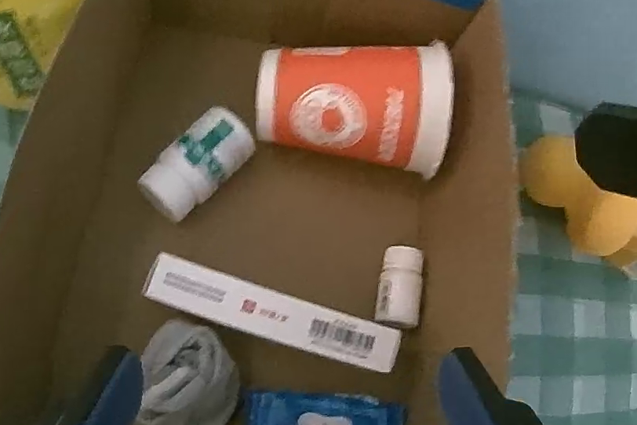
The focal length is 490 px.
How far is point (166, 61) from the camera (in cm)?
31.8
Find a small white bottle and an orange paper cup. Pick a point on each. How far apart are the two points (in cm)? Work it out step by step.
Small white bottle: at (205, 156), depth ≈ 26.9 cm
Orange paper cup: at (380, 106), depth ≈ 25.0 cm
Difference in the image plane ≈ 9.9 cm
Depth difference = 26.9 - 25.0 = 1.9 cm
Straight-line distance = √(difference in the image plane² + depth difference²) = √(9.9² + 1.9²) = 10.1 cm
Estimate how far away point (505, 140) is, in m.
0.214
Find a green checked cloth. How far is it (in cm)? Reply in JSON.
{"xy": [633, 368], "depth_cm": 30.5}
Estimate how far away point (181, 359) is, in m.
0.225
